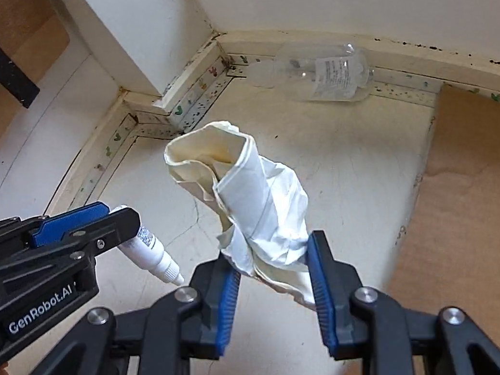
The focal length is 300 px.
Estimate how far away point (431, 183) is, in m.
0.187
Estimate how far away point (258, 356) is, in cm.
17.2
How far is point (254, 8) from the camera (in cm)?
26.4
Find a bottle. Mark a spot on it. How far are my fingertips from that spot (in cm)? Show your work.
Where the fingertips would meet: at (277, 242), depth ≈ 12.9 cm
Bottle: at (312, 72), depth ≈ 26.9 cm
Forward = object depth − fingertip depth = 26.9 − 12.9 = 14.0 cm
Right of the fingertips ≈ 3.4 cm
Down from the fingertips ≈ -12.0 cm
Total distance = √(forward² + right² + down²) = √(14.0² + 3.4² + (-12.0)²) = 18.7 cm
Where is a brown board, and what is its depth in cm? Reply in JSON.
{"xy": [499, 239], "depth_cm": 15.1}
